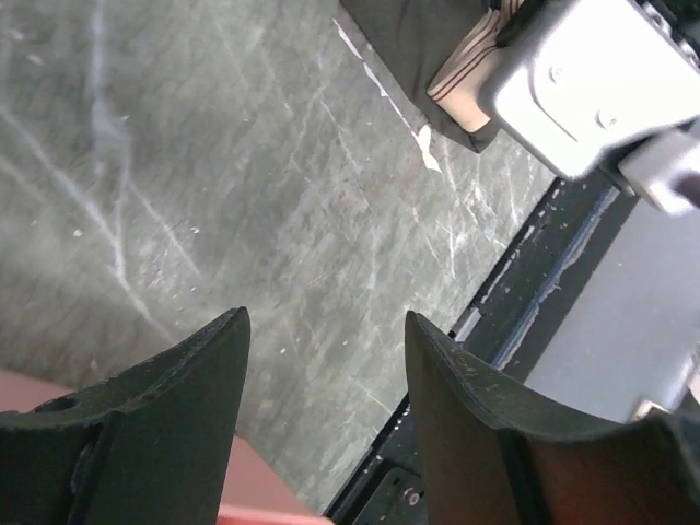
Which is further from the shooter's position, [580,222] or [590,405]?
[590,405]

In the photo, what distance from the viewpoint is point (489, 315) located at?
14.98 inches

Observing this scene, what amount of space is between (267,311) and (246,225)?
0.05m

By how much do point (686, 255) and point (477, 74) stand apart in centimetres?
48.0

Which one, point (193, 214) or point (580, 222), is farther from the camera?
point (580, 222)

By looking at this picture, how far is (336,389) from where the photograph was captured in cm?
30.8

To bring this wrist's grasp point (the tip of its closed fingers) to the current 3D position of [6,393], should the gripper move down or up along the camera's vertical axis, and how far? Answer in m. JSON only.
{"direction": "down", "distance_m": 0.031}

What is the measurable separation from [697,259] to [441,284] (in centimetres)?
47.2

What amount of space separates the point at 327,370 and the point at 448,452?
0.22m

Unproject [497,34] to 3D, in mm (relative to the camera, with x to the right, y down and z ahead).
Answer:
(87, -135, 279)

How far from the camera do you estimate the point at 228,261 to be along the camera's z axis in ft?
0.79

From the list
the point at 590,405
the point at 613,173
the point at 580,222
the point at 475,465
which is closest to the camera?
the point at 475,465

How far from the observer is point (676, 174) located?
13.0 cm

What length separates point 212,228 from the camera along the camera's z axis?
0.23 meters

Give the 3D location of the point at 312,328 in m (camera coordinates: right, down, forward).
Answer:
(-0.023, 0.040, 0.283)

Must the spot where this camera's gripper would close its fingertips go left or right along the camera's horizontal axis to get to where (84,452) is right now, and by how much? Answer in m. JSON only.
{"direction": "left", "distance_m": 0.024}

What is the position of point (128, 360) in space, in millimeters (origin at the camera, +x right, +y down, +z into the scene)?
(-106, 47, 224)

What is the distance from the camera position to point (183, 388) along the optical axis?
8.8 centimetres

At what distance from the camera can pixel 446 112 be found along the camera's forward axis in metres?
0.28

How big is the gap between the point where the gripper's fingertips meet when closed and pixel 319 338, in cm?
14.2

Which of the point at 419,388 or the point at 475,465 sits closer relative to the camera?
the point at 475,465

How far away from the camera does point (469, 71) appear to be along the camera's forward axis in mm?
270

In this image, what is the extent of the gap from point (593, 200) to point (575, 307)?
0.338 ft

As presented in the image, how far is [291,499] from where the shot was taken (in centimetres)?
21.5

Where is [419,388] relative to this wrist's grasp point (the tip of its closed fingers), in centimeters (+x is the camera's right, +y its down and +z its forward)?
(2.5, 1.3, -3.3)

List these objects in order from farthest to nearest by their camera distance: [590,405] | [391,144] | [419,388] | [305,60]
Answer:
[590,405] → [391,144] → [305,60] → [419,388]
